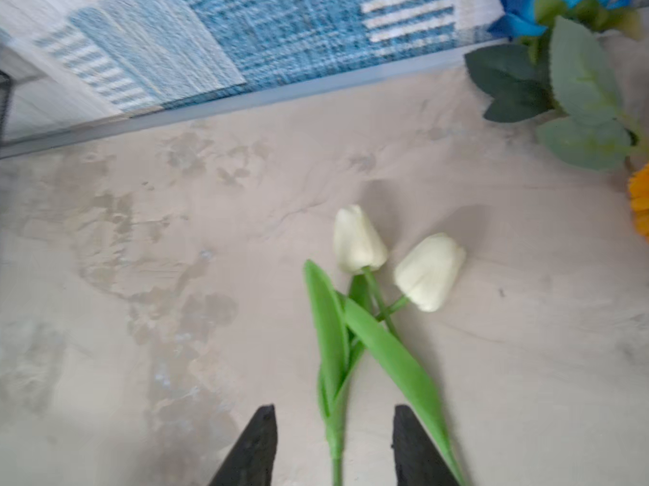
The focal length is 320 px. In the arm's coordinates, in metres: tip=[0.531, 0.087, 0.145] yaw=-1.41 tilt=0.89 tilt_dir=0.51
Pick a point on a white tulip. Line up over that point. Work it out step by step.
White tulip: at (426, 270)
Spot straight below the gripper: (408, 397)
Error right in the picture ≈ 0.022 m
Error up in the picture ≈ 0.066 m
Picture right, in the arm's axes = (cos(yaw), sin(yaw)) = (cos(-1.41), sin(-1.41)) = (0.160, -0.987)
Picture up, in the arm's axes = (-sin(yaw), cos(yaw)) = (0.987, 0.160)
Move = error right × picture right + error up × picture up = 0.022 × (0.160, -0.987) + 0.066 × (0.987, 0.160) = (0.069, -0.011) m
Goal = tip + move = (0.531, 0.087) + (0.069, -0.011) = (0.600, 0.076) m
Distance to move = √(0.069² + (-0.011)²) = 0.070 m
Lined up before moving (within 0.02 m)? 0.070 ≥ 0.02, so no
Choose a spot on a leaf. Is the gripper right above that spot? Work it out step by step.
Leaf: at (589, 147)
Spot straight below the gripper: (408, 397)
Error right in the picture ≈ 0.113 m
Error up in the picture ≈ 0.120 m
Picture right, in the arm's axes = (cos(yaw), sin(yaw)) = (cos(-1.41), sin(-1.41)) = (0.160, -0.987)
Picture up, in the arm's axes = (-sin(yaw), cos(yaw)) = (0.987, 0.160)
Move = error right × picture right + error up × picture up = 0.113 × (0.160, -0.987) + 0.120 × (0.987, 0.160) = (0.137, -0.092) m
Goal = tip + move = (0.531, 0.087) + (0.137, -0.092) = (0.668, -0.005) m
Distance to move = √(0.137² + (-0.092)²) = 0.165 m
Lined up (within 0.02 m)? 0.165 ≥ 0.02, so no
